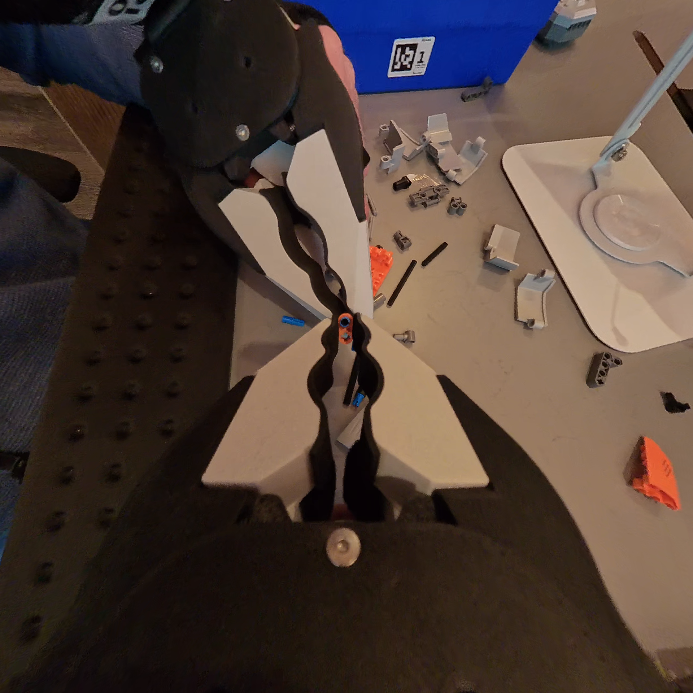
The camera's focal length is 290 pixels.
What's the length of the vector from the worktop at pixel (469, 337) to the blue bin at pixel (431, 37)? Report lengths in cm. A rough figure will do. Best guess: 28 centimeters.
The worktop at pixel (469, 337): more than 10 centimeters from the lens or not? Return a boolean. true
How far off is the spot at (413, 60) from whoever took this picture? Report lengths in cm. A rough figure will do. 29 centimeters, roughly.
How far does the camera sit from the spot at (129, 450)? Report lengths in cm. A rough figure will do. 16 centimeters from the camera.
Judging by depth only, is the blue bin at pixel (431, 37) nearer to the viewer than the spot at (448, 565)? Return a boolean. false
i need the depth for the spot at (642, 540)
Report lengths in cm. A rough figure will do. I'd estimate 19 centimeters.
